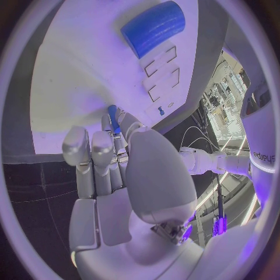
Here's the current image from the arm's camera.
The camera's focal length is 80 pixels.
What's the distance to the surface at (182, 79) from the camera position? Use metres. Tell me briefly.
It's 0.153 metres away.

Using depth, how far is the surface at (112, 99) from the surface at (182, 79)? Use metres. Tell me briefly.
My estimate is 0.167 metres.

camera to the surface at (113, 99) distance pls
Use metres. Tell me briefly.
0.130 metres or so.

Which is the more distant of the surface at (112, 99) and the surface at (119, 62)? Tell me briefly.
The surface at (112, 99) is the more distant one.

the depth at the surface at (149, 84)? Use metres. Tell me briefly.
About 0.119 metres.

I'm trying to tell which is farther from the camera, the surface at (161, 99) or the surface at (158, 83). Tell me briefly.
The surface at (161, 99).

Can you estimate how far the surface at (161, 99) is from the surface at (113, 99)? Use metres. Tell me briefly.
~0.123 metres

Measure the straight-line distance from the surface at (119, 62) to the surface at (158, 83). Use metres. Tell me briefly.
It's about 0.071 metres.

